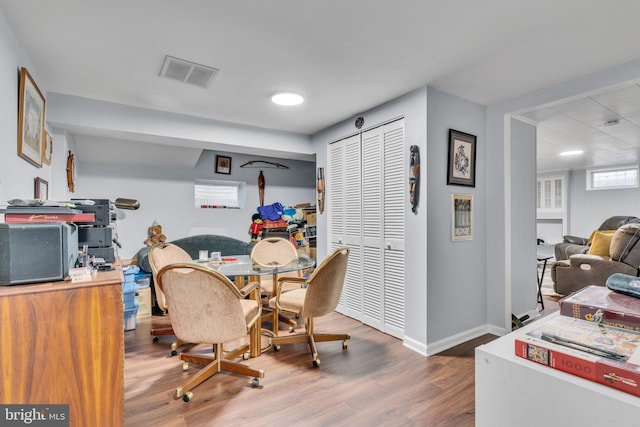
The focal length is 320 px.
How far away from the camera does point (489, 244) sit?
10.6 ft

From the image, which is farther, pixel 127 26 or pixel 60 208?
pixel 127 26

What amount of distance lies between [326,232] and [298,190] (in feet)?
5.92

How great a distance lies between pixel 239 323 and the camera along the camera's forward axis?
2.14 m

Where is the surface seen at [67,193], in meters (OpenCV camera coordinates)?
(-2.60, -0.21, 3.26)

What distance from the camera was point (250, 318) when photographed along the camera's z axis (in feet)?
7.88

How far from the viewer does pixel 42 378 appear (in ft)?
4.21

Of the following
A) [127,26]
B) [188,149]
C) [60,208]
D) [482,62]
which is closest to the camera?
[60,208]

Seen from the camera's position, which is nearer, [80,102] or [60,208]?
[60,208]

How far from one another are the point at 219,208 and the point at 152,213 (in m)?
0.93

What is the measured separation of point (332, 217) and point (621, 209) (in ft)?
24.3

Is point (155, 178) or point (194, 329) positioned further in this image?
point (155, 178)

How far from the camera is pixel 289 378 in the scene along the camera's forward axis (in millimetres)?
2365

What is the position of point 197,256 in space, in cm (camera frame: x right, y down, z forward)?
(-179, 63, 462)

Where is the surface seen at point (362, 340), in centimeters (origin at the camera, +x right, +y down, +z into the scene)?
(41, 123, 305)

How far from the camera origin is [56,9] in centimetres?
174

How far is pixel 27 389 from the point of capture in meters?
1.26

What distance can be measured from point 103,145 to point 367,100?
3.16 meters

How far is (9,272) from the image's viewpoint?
50.1 inches

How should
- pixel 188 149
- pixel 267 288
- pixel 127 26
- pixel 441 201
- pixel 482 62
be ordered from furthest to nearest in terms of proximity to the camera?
pixel 188 149 → pixel 267 288 → pixel 441 201 → pixel 482 62 → pixel 127 26

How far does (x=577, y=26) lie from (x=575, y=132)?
298 cm

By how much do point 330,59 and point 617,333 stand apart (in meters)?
2.18

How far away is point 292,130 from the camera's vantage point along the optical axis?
4199 millimetres
